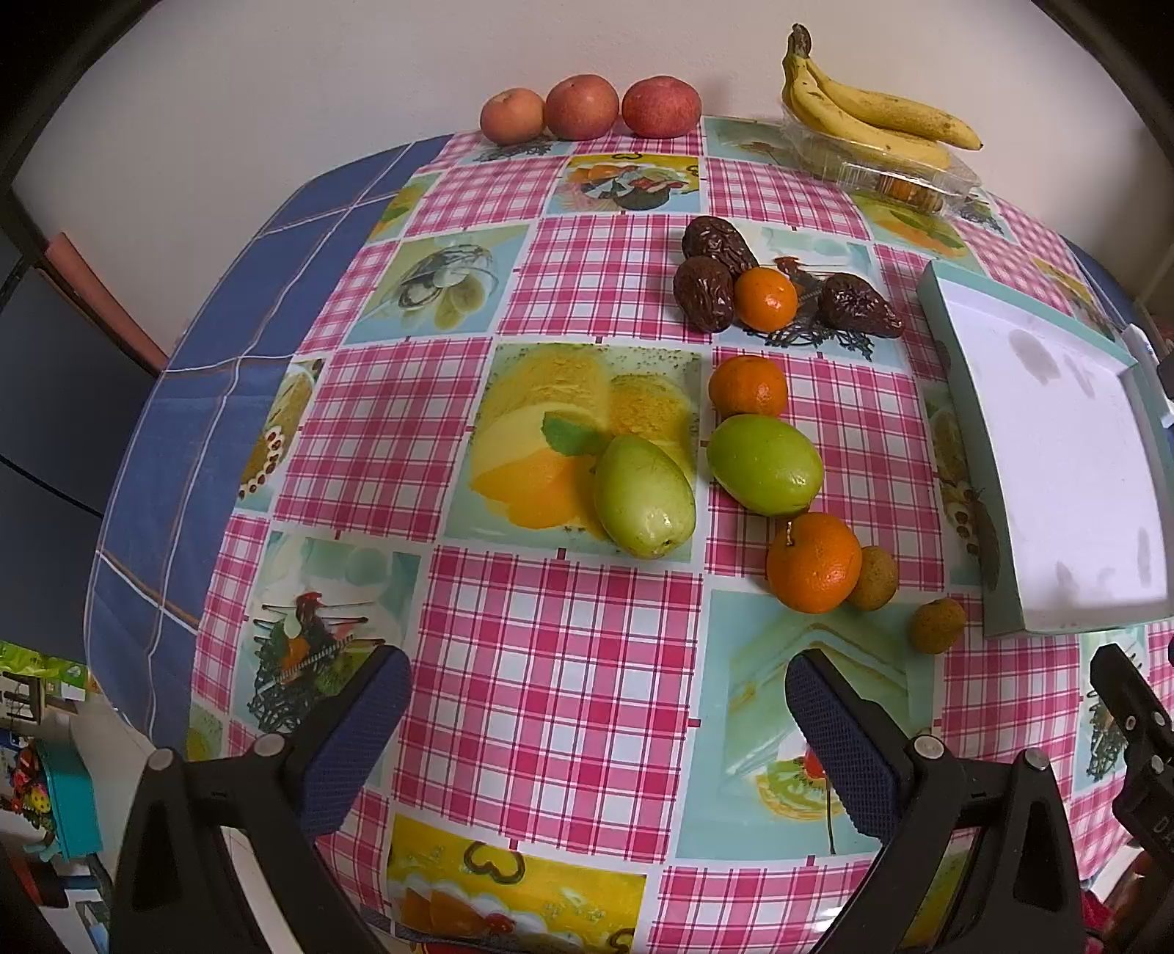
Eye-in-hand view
Bucketing x into two bins where bin 0 is the left half, which does the orange @ 813,558 fall in, column 0 or column 1?
A. column 0
B. column 1
B
Suppose the planner flips the frame vertically. Which side, right or left, holds the orange @ 813,558?
A. left
B. right
B
